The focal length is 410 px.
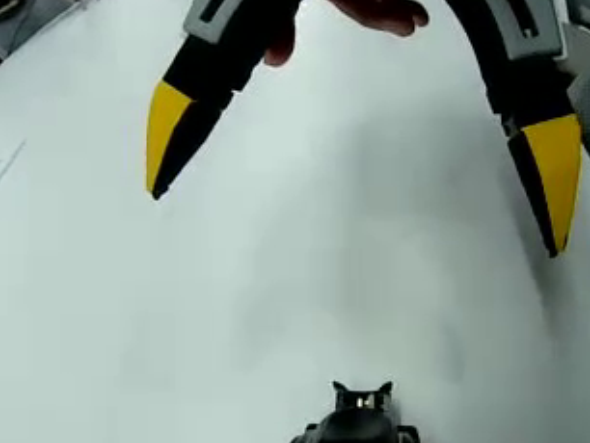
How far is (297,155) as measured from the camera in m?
0.290

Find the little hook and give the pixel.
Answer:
(361, 401)

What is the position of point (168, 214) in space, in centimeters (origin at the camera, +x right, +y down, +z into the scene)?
(-8.8, -0.8, 27.5)

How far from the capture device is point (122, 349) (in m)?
0.211

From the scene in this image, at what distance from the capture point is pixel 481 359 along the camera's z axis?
16.9 centimetres

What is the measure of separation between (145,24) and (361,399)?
74.7 cm

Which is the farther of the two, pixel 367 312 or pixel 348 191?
pixel 348 191

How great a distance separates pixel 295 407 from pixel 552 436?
12.2 centimetres

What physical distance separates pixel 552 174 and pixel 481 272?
9.5 centimetres

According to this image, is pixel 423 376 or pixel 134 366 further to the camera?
pixel 134 366

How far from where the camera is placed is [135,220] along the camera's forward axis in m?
0.280

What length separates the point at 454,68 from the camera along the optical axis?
0.349m

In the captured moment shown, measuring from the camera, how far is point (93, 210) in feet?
0.991

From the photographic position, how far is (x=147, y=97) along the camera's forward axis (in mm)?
416

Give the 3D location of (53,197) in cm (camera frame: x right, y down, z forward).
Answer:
(-22.6, -3.5, 33.5)

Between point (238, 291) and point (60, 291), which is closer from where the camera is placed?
point (238, 291)

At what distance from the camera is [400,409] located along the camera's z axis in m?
0.161
